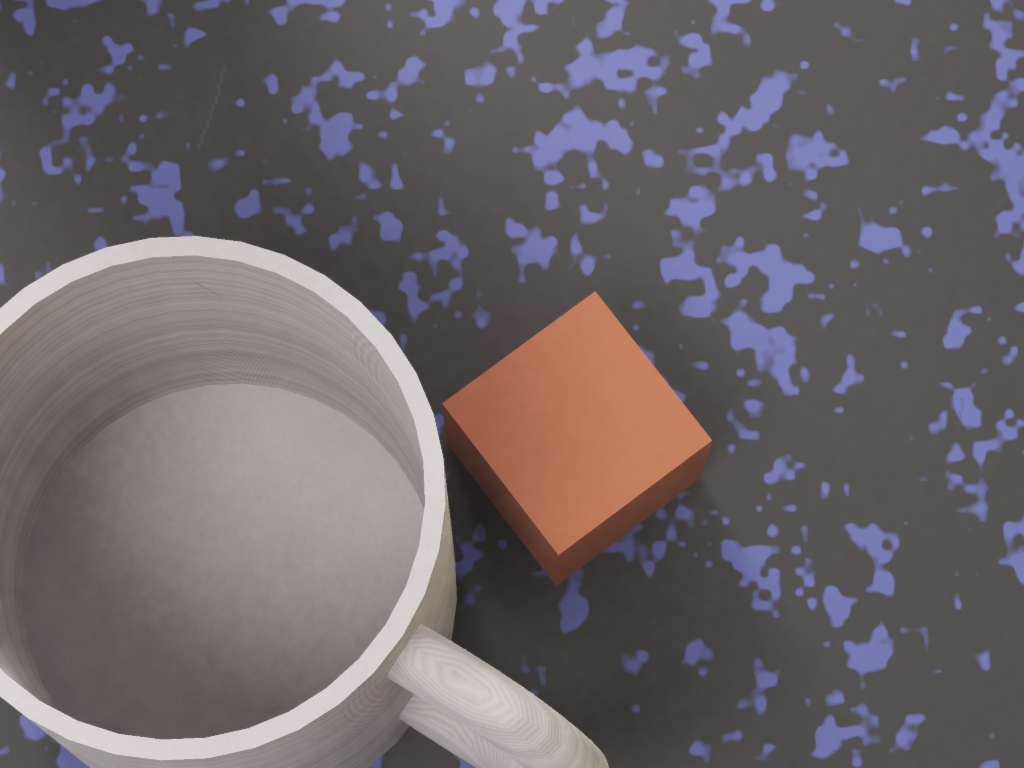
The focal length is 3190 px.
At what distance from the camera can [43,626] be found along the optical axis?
21.94 inches

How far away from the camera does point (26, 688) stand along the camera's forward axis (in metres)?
0.50

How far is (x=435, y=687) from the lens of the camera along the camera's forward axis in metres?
0.48

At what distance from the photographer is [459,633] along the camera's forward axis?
0.56 metres

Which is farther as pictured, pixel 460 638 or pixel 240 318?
pixel 460 638

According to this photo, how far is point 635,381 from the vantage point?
0.54 meters

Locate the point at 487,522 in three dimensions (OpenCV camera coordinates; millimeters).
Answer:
(-4, 25, 565)

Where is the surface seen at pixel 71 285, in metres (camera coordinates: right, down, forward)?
(-0.067, -0.015, 0.482)

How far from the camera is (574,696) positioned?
0.56 meters

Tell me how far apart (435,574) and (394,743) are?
8.4 cm

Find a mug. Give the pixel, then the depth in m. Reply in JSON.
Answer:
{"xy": [233, 526], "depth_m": 0.561}

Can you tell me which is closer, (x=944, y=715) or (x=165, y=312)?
(x=165, y=312)

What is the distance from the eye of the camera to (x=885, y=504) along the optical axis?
22.28 inches

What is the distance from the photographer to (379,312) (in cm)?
57.4

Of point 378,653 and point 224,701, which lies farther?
point 224,701

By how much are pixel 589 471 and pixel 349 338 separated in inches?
2.33

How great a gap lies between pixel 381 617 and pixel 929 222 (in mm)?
122

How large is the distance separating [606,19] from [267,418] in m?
0.10
